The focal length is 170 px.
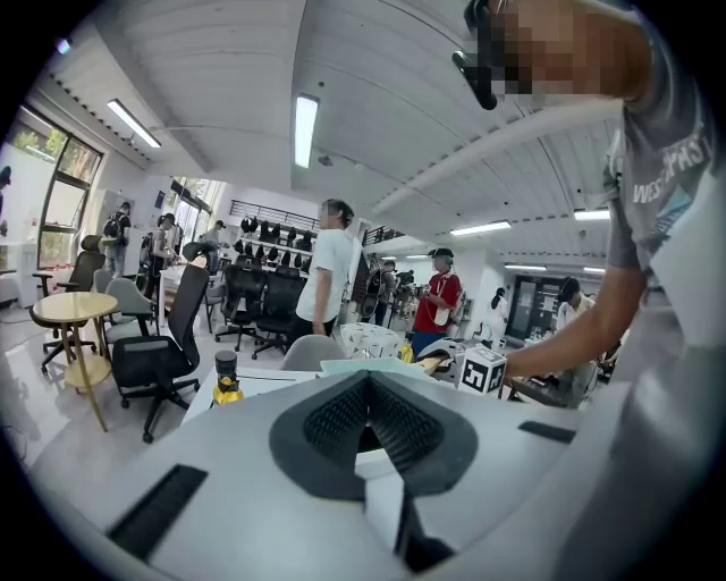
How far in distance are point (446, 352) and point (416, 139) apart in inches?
90.01

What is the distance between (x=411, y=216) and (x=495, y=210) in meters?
1.841

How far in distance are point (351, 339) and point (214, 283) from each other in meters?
2.187

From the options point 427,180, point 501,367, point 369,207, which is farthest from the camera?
point 369,207

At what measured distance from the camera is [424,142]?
5.235ft

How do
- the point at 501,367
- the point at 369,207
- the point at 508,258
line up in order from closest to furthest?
the point at 501,367 < the point at 369,207 < the point at 508,258

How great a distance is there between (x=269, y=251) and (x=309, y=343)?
2.555m

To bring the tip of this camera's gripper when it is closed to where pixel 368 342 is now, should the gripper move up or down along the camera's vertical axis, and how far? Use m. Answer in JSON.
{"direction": "down", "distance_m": 0.418}

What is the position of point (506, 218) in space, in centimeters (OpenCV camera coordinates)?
(268.6, -135.7, 258.7)

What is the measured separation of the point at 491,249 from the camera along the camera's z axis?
428.4 centimetres

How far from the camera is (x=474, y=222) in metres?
3.235

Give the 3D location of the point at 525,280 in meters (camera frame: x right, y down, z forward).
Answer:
(5.597, -0.304, 4.700)

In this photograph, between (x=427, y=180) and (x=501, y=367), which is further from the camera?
(x=427, y=180)

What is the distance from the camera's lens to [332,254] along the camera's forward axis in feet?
3.390

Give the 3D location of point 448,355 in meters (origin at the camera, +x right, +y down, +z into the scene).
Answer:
(0.199, 0.158, 0.372)

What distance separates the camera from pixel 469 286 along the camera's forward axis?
452.0cm

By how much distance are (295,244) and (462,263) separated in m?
4.571

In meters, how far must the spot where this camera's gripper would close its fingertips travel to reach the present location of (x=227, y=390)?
0.267

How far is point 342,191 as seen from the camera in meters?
3.260

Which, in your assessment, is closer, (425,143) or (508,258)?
(425,143)

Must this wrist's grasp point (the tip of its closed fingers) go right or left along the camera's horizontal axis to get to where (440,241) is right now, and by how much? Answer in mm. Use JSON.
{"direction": "right", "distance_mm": 2118}

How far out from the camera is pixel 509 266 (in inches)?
160.73

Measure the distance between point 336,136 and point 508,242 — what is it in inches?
173.46

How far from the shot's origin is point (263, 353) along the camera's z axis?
1891 millimetres

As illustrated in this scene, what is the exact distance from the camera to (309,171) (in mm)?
2671

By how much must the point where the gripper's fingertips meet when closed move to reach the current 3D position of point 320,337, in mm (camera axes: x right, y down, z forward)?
(-259, 216, 815)

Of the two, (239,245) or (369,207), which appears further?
(369,207)
